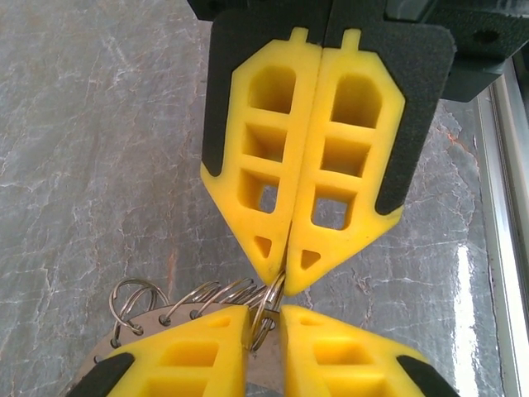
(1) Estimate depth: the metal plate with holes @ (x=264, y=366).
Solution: 9.6 centimeters
